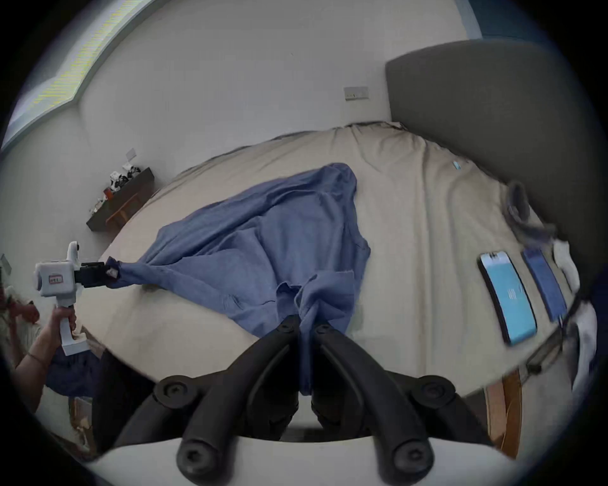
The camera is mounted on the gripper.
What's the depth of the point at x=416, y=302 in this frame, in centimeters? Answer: Roughly 20 cm.
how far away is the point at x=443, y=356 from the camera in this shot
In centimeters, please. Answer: Roughly 14 cm.
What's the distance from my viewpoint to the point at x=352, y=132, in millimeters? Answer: The camera is 947 mm from the point at x=352, y=132.
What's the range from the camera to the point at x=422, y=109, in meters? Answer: The depth is 0.63 m.
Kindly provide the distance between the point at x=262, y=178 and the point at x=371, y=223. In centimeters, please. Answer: ~46 cm
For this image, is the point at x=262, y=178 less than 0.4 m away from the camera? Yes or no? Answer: No.
